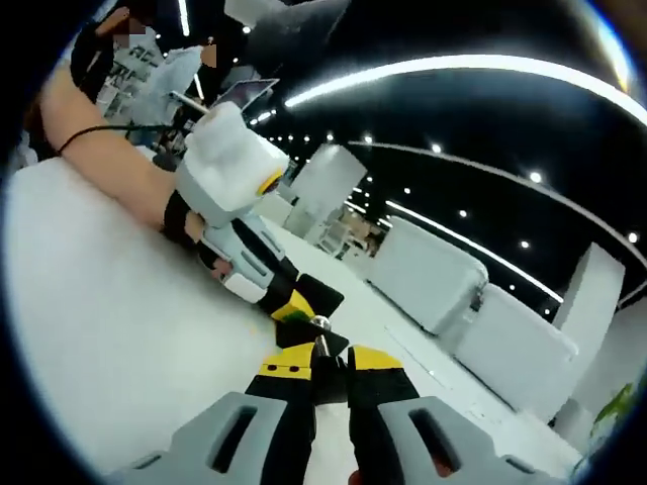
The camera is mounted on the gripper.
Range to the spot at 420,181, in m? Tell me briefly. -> The camera is 4.33 m from the spot at 420,181.
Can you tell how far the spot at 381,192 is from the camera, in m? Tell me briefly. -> About 5.34 m.
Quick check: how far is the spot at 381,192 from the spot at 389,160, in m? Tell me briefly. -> Just about 1.05 m.
